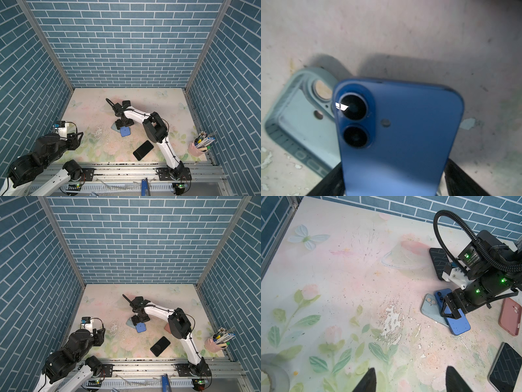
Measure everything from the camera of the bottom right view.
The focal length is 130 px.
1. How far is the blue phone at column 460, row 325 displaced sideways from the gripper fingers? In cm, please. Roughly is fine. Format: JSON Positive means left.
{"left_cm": -16}
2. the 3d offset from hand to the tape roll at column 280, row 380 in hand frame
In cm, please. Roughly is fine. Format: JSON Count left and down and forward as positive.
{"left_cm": 24, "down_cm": 15, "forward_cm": 10}
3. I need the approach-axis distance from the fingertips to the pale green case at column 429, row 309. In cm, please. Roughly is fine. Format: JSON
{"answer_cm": 30}
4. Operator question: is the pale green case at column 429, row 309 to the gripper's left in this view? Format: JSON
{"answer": false}
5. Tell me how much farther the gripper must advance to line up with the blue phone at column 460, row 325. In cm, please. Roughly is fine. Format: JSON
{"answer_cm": 26}
